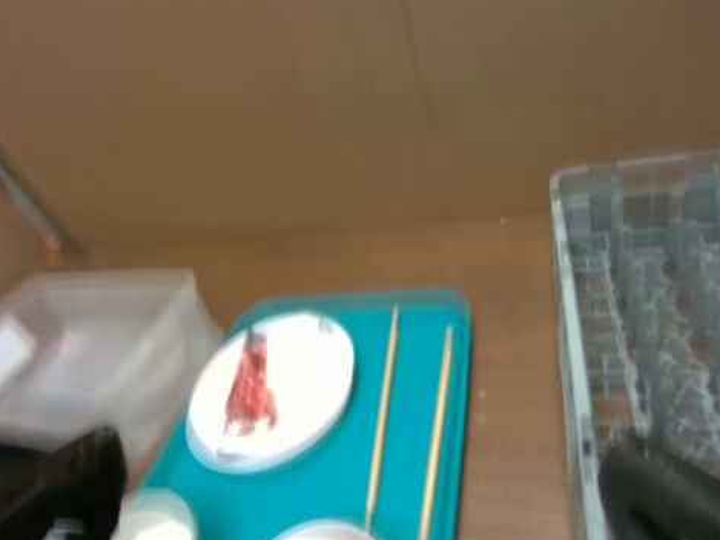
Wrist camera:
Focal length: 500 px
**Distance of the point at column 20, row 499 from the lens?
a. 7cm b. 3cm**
a

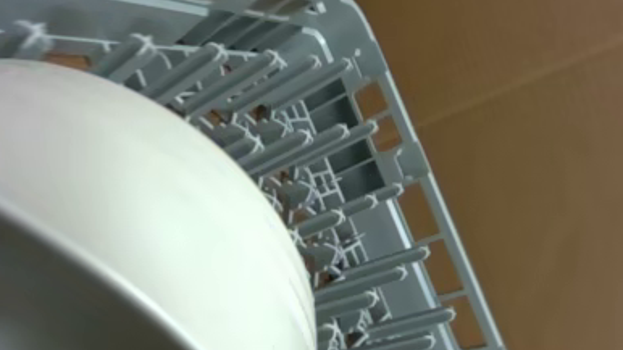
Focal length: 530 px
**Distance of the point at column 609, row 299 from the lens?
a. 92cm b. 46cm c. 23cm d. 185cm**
b

